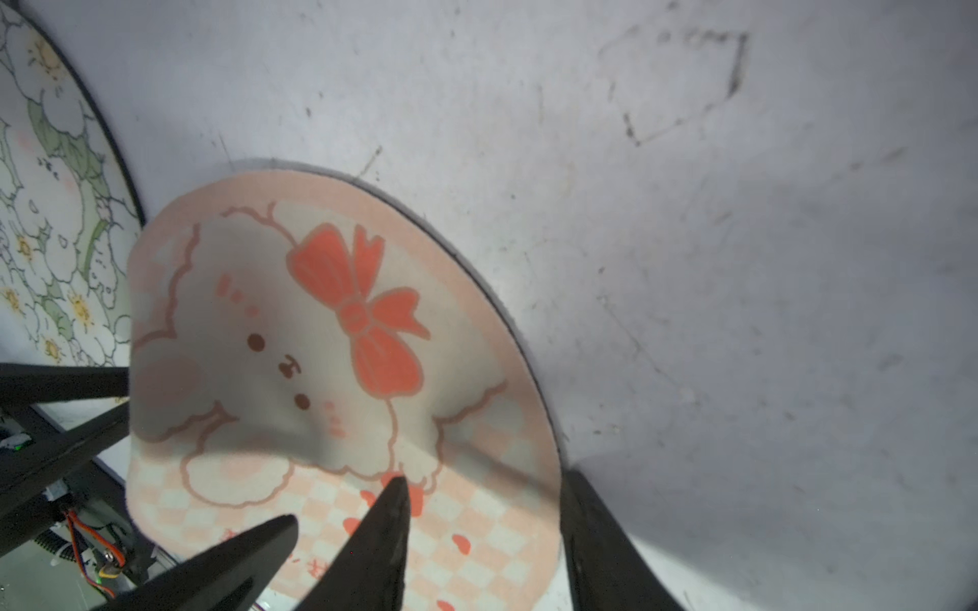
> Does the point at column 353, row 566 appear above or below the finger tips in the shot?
In the shot, the point at column 353, row 566 is below the finger tips.
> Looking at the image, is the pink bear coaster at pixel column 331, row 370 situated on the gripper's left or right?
Hmm, left.
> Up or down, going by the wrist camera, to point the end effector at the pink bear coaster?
It's up.
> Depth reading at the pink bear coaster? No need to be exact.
The camera is 11 centimetres from the pink bear coaster.
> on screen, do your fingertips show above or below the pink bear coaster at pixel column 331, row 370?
The fingertips appear below the pink bear coaster at pixel column 331, row 370 in the frame.
